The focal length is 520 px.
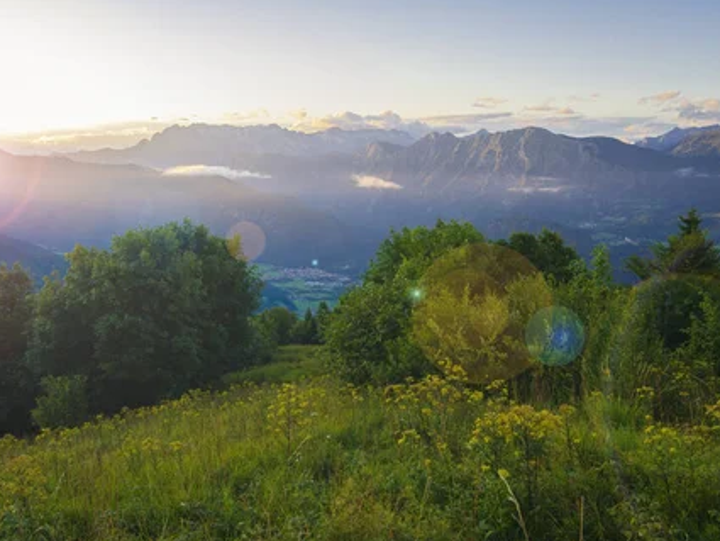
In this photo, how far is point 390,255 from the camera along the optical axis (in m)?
49.1

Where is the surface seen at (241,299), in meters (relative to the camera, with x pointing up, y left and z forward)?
(-2.35, 9.63, 41.61)

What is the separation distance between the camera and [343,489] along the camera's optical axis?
229 inches

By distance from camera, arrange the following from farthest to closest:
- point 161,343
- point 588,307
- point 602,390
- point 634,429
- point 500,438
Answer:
point 161,343 → point 588,307 → point 602,390 → point 634,429 → point 500,438

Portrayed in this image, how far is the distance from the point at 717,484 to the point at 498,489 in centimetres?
229

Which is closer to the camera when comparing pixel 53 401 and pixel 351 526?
pixel 351 526

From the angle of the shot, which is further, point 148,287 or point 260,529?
point 148,287

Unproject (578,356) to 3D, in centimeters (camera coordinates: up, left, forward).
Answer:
(-203, -509, 1280)

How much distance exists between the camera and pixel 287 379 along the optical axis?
26.2 metres

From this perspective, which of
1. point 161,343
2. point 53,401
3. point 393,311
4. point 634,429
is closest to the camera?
point 634,429

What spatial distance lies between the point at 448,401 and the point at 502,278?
86.3 ft

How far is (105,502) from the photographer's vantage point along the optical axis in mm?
6251

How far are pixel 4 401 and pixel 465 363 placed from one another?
28875 mm

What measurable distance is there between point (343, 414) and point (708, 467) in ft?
18.5

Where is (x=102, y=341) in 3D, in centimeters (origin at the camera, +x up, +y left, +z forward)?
(-395, 1425, 2792)

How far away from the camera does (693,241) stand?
109 ft

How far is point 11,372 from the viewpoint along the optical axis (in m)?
30.0

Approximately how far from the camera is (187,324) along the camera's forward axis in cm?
3339

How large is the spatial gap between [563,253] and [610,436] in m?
47.7

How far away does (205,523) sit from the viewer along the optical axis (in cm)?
548

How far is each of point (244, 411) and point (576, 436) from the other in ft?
23.7

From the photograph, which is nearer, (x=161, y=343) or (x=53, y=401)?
(x=53, y=401)

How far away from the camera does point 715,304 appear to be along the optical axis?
544 inches
